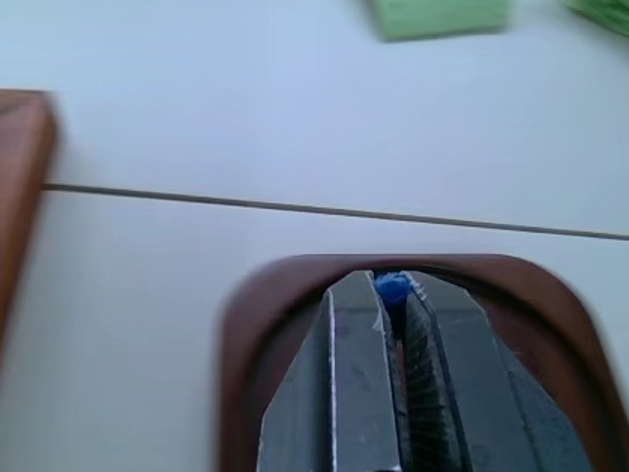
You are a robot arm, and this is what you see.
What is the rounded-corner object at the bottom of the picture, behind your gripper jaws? It looks like a brown tray or shallow dish with a raised rim.
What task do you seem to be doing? Picking up or placing a small item at a brown tray
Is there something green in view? Yes, there is something green in view.
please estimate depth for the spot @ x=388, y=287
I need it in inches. Approx. 3.7 inches
